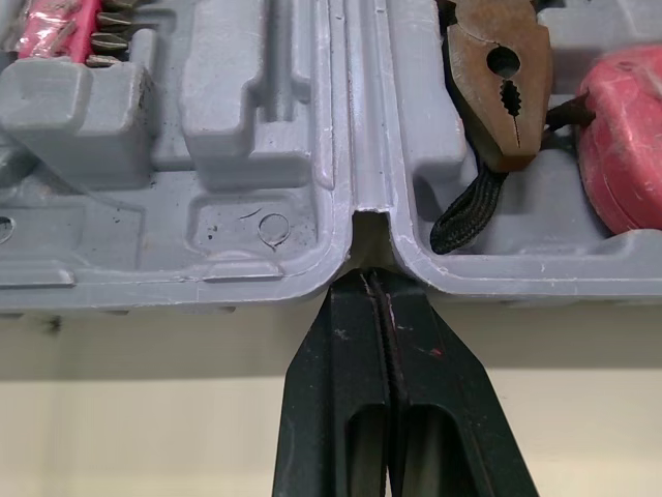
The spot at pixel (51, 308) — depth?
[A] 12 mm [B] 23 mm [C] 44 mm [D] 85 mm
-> [D] 85 mm
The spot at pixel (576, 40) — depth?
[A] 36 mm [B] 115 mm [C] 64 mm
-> [B] 115 mm
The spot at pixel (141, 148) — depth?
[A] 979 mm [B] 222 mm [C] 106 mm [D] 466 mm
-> [C] 106 mm
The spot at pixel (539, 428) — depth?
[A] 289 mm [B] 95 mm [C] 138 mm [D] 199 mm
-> [B] 95 mm
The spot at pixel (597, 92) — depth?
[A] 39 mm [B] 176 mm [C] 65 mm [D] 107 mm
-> [D] 107 mm
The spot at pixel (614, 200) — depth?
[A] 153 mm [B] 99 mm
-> [B] 99 mm
